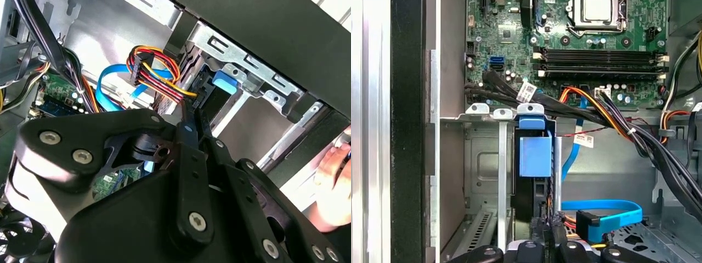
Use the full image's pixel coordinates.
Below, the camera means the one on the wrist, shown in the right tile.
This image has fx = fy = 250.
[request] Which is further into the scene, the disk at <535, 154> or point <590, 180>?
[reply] Point <590, 180>
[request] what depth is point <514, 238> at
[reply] 16.6 centimeters
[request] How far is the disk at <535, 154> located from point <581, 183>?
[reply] 17.9 centimeters
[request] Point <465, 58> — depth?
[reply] 28.7 centimeters
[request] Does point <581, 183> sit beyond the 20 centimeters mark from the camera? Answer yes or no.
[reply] Yes
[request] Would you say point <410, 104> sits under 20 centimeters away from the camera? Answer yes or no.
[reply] Yes
